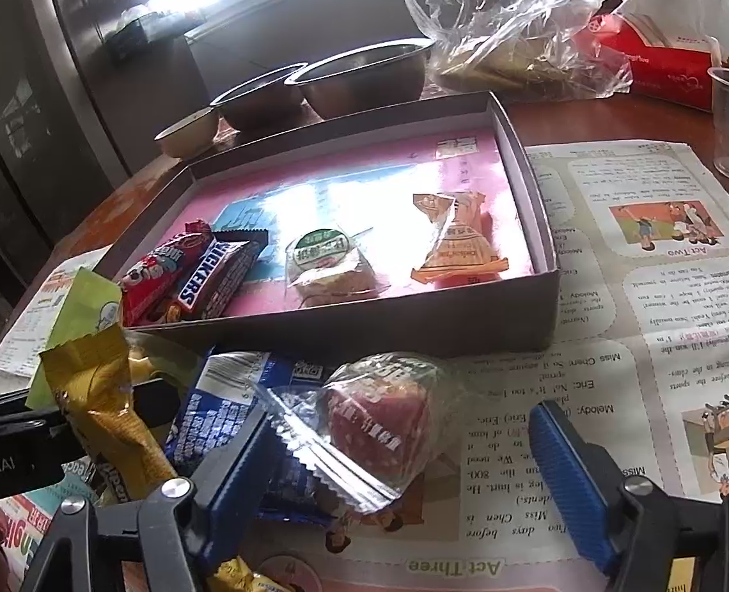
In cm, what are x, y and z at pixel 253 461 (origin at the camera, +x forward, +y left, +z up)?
(9.1, 2.9, -4.2)

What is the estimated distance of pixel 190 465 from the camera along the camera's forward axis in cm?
11.3

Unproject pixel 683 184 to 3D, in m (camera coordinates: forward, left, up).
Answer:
(0.182, -0.202, 0.074)

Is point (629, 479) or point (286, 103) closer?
point (629, 479)

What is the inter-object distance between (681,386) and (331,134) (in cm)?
30.9

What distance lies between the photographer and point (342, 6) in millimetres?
1052

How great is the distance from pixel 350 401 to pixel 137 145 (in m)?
1.156

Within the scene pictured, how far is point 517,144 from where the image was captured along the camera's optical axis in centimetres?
19.5

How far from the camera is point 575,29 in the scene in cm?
23.6

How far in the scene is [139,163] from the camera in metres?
0.951

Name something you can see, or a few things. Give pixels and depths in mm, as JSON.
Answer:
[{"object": "soft red cake", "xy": [378, 424], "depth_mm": 96}, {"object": "newspaper-covered table", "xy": [657, 124], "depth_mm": 250}]

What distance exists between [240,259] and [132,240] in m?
0.151

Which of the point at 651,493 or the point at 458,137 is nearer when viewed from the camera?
the point at 651,493

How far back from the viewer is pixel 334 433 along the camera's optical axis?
0.096 metres

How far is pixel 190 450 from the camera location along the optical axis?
0.113 meters

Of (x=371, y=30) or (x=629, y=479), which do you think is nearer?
(x=629, y=479)

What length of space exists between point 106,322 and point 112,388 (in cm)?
8.7

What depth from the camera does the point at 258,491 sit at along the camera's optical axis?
3.60 inches
